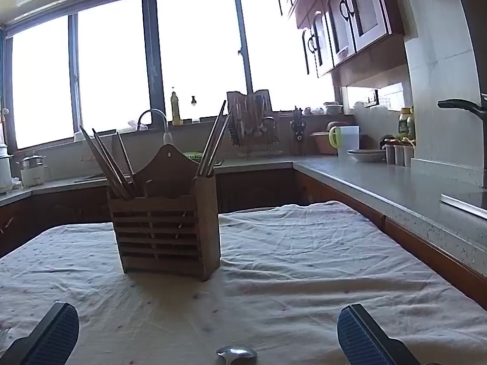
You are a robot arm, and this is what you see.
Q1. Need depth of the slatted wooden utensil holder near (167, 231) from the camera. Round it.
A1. 40 cm.

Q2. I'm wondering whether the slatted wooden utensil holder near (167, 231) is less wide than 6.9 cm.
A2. No.

